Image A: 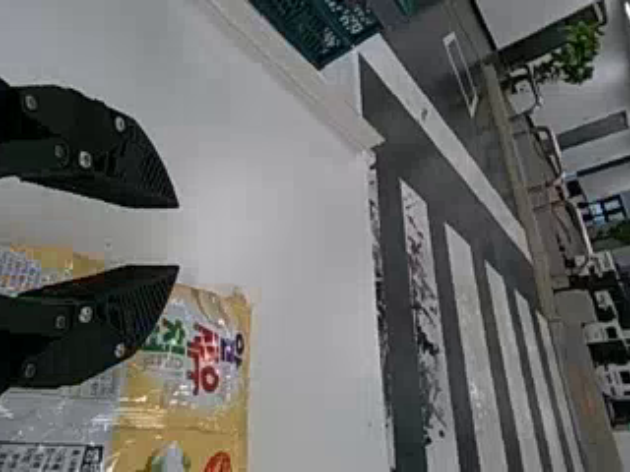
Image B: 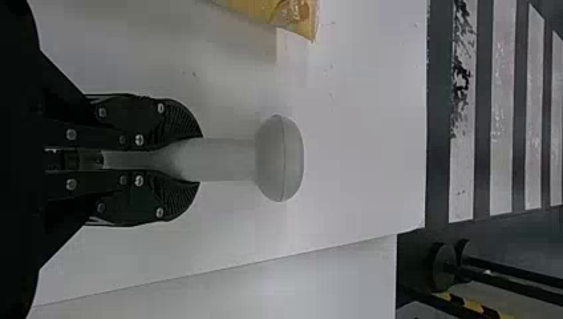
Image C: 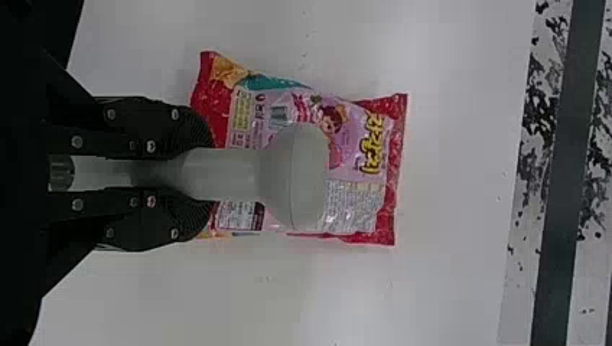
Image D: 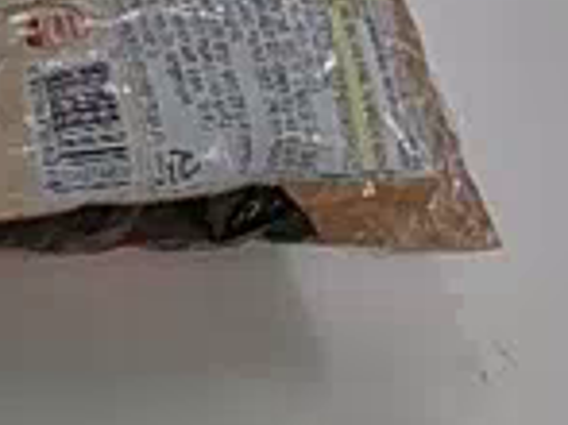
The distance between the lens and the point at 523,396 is 0.28 m.
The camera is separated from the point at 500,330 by 0.29 m.
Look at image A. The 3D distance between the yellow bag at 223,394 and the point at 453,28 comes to 7.41 m.
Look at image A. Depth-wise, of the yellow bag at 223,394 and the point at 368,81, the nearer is the yellow bag at 223,394.
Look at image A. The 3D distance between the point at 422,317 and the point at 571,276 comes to 4.59 m.
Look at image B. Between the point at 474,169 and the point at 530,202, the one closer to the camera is the point at 474,169.
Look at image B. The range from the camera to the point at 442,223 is 2.00 m.
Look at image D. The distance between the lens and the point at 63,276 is 0.22 m.
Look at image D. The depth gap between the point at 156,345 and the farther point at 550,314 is 0.07 m.
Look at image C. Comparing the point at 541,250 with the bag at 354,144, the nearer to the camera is the bag at 354,144.
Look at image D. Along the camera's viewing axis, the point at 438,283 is 0.28 m out.
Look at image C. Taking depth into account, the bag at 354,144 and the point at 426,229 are 0.18 m apart.
